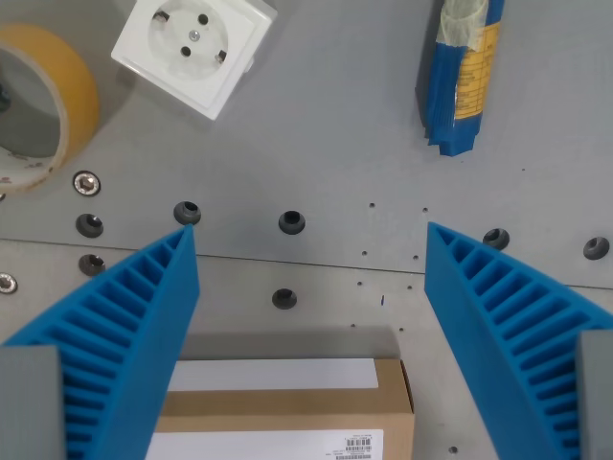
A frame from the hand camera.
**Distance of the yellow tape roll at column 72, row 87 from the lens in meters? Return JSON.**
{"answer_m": 0.321}

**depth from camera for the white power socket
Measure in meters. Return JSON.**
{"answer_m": 0.311}

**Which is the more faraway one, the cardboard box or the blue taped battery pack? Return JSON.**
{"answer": "cardboard box"}

